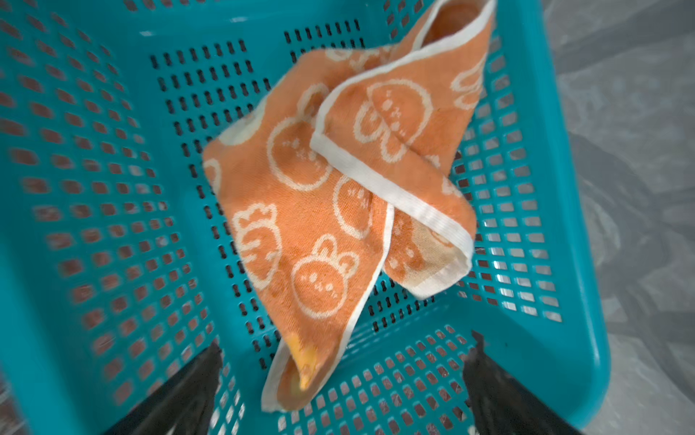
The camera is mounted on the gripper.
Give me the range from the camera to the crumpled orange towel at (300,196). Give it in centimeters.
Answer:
18.0
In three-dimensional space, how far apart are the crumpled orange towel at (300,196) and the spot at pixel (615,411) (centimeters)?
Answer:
40.9
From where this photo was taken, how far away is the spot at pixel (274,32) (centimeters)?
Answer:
19.5
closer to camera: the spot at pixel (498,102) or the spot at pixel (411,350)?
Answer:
spot at pixel (498,102)
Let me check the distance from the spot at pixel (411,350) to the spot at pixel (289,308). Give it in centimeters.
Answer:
11.2
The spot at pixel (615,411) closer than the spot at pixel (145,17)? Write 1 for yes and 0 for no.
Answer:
0
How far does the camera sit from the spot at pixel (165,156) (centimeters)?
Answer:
17.4
